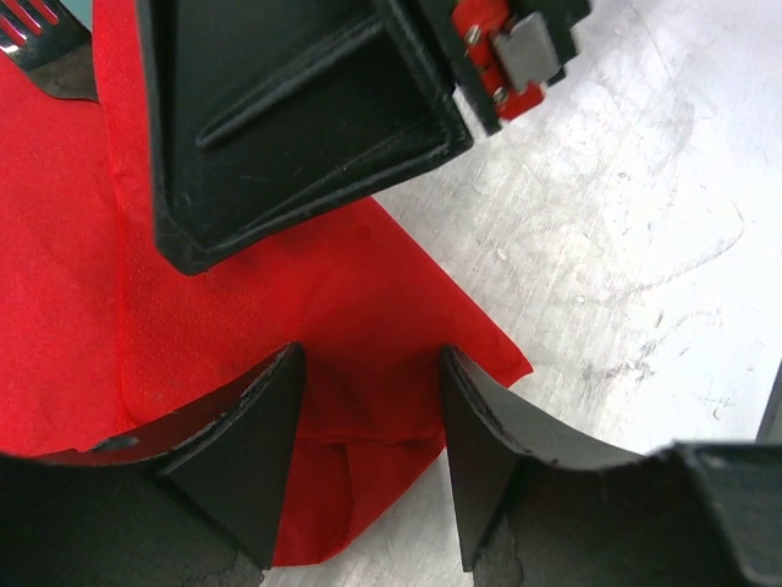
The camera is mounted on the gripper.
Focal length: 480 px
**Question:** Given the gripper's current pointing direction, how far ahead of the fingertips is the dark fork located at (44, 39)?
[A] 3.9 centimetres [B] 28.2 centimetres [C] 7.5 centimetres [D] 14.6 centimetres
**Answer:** C

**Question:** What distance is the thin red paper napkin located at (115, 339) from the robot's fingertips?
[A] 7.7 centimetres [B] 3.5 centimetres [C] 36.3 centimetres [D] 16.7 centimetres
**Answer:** A

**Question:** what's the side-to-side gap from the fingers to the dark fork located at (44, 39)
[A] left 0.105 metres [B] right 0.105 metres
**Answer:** A

